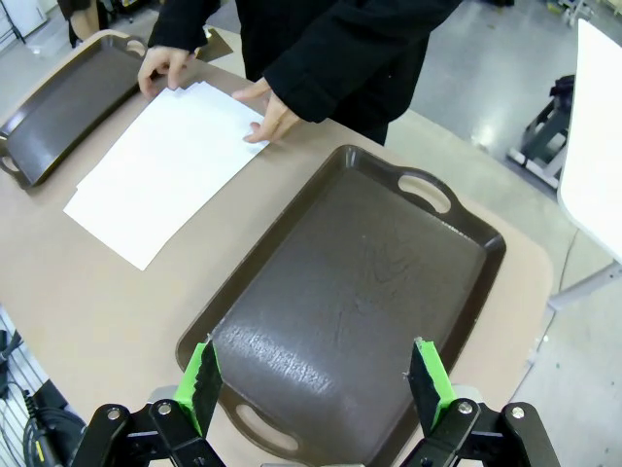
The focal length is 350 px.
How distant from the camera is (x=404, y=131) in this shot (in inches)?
66.78

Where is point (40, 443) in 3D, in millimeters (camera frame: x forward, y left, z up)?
(406, 480, -349)

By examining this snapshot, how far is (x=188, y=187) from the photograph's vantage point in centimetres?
50.3

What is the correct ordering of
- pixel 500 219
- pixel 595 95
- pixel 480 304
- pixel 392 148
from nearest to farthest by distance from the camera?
pixel 480 304, pixel 500 219, pixel 595 95, pixel 392 148

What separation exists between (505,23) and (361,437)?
339.7 cm

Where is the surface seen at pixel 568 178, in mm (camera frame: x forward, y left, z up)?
(555, -504, 131)

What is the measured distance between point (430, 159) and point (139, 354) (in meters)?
1.569

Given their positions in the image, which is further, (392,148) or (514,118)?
(514,118)

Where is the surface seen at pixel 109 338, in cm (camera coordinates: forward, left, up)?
(40.8, 27.5, -12.6)

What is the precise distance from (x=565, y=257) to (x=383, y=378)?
1583 millimetres

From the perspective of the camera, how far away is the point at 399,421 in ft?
1.215

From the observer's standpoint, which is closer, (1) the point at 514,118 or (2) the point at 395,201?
(2) the point at 395,201

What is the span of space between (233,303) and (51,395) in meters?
0.438

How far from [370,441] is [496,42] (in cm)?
292.3

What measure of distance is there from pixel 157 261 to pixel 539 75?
284.5cm

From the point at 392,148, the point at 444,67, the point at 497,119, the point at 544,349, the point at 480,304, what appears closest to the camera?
the point at 480,304

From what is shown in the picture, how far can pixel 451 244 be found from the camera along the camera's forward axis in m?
0.469

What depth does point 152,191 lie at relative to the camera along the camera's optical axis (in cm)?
50.0

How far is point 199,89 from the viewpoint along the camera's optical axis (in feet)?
1.941

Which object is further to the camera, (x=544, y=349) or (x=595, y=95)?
(x=544, y=349)

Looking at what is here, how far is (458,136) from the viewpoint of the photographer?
171.0 centimetres

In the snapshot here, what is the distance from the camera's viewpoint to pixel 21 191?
503mm

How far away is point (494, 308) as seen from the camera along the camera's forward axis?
0.438 m
